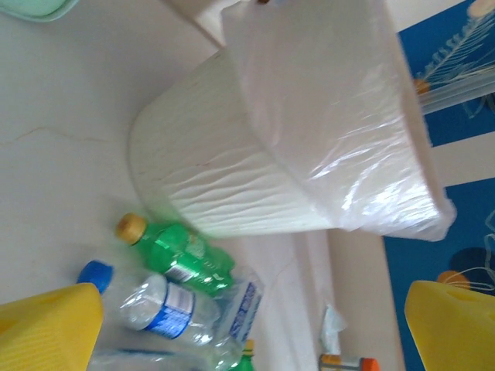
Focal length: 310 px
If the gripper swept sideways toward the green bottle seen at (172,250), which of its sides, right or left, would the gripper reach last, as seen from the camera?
left
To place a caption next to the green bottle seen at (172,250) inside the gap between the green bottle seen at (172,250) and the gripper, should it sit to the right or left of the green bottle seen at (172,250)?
right
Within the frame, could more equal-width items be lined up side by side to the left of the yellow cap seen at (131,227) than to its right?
no
